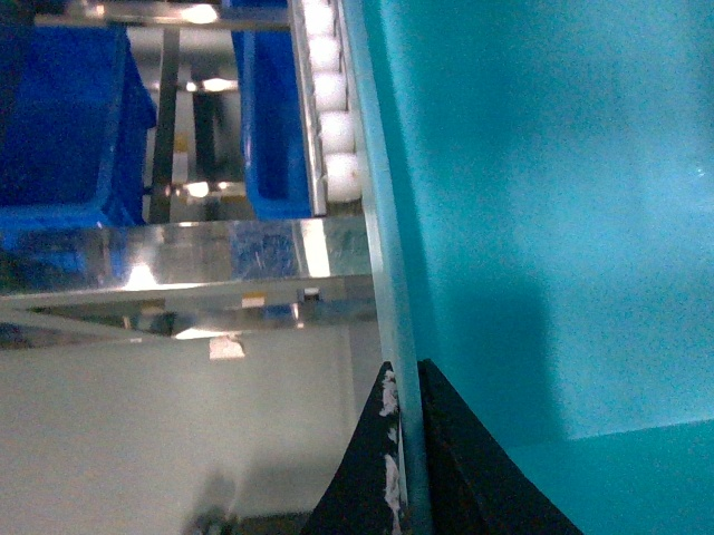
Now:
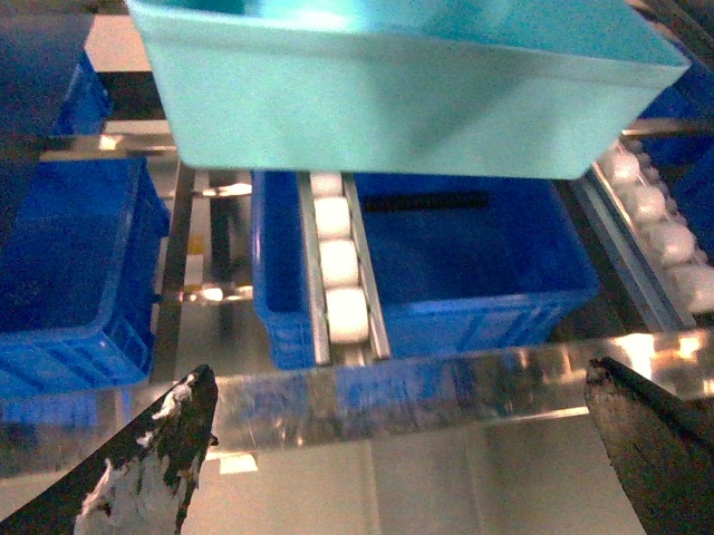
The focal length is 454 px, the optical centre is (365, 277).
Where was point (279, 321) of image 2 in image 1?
[267, 207]
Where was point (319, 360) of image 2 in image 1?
[317, 211]
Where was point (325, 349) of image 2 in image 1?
[322, 203]
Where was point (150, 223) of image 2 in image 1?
[137, 110]
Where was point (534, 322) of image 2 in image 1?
hidden
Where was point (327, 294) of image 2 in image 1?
[325, 160]
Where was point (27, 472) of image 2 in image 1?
[77, 284]
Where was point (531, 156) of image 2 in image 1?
hidden
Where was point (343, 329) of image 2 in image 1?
[337, 190]
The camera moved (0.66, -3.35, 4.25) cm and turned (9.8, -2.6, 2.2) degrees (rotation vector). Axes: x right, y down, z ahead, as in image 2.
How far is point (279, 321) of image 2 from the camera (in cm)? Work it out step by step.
Same point in image 1: (267, 207)
Lens distortion: small
Without the rotation = (267, 207) rotated by (-9.8, 2.6, -2.2) degrees = (288, 289)
Disparity in y = 289 - 321 = -32 px
Pixels from centre = 289 - 277 = 12 px
Depth = (focal length * move down - pixels from centre * move ahead) / disparity = (454 * (-3.35) - 12 * 4.25) / (-32) = (-1520.9 - 51) / (-32) = -1571.9 / (-32) = 49.1 cm
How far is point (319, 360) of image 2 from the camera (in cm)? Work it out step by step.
Same point in image 1: (317, 211)
Lens distortion: small
Without the rotation = (317, 211) rotated by (-9.8, 2.6, -2.2) degrees = (337, 291)
Disparity in y = 291 - 360 = -69 px
Pixels from centre = 291 - 277 = 14 px
Depth = (focal length * move down - pixels from centre * move ahead) / disparity = (454 * (-3.35) - 14 * 4.25) / (-69) = (-1520.9 - 59.5) / (-69) = -1580.4 / (-69) = 22.9 cm
